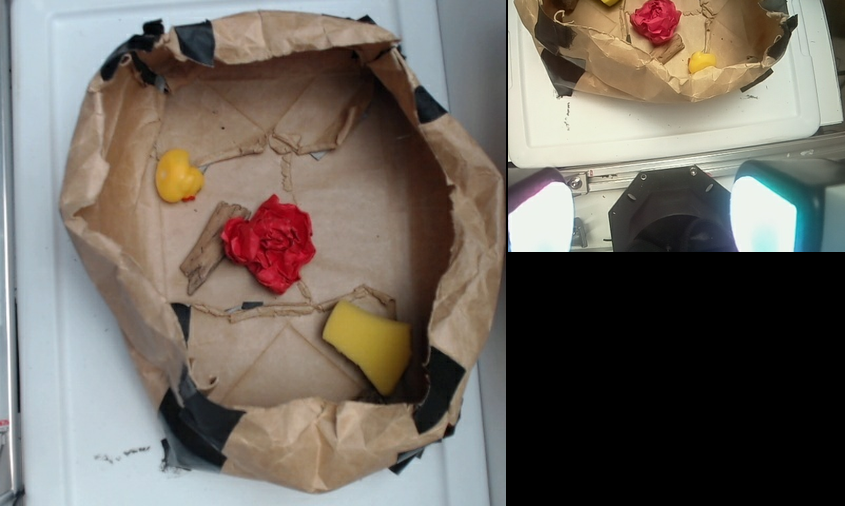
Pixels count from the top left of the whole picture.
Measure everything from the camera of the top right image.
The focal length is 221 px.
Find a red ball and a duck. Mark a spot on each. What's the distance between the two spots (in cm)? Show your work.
Red ball: at (656, 18), depth ~ 24.7 cm
Duck: at (700, 61), depth ~ 26.3 cm
Gap across the image ~ 7.0 cm
Depth gap = 26.3 - 24.7 = 1.6 cm
Distance = sqrt(gap across the image**2 + depth gap**2) = sqrt(7.0**2 + 1.6**2) = 7.2 cm
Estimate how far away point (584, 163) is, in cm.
27.7
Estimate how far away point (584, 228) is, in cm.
27.1
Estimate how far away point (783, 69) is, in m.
0.29
